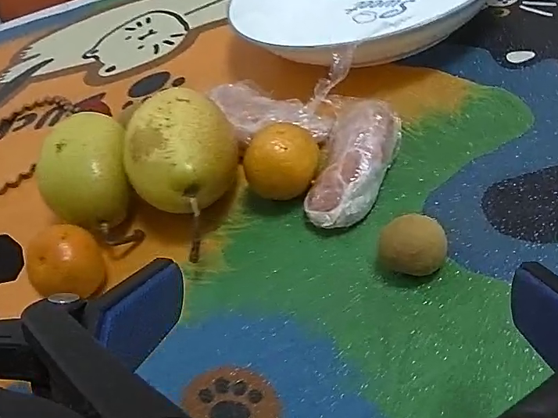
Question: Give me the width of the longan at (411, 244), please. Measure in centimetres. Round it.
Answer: 3 cm

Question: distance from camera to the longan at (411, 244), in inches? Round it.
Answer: 9 in

